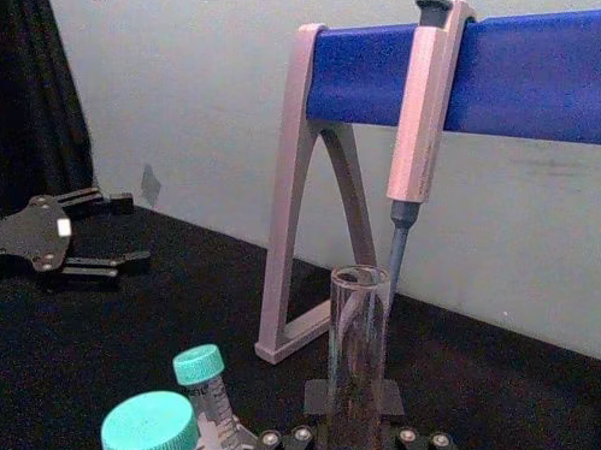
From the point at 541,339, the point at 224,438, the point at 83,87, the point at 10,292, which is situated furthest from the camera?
the point at 83,87

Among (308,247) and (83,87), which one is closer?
(308,247)

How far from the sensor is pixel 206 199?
2.429 ft

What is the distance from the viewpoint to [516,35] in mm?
264

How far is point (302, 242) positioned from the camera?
24.09 inches

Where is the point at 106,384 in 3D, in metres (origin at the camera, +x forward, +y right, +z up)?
(0.404, -0.163, -0.135)

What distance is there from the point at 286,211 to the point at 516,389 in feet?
0.756

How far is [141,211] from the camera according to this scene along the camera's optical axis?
2.850 ft

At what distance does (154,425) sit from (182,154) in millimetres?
613

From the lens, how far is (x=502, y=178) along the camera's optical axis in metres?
0.405

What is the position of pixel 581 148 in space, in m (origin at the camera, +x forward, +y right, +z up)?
(0.356, 0.218, 0.060)

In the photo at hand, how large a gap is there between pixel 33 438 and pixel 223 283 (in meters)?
0.259

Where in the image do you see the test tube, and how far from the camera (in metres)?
(358, 342), 0.129 metres

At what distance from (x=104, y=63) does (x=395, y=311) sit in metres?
0.653

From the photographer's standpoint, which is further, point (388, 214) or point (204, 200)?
point (204, 200)

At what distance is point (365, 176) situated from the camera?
51.2cm

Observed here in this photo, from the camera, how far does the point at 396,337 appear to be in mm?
435

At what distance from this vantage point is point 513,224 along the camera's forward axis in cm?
40.9
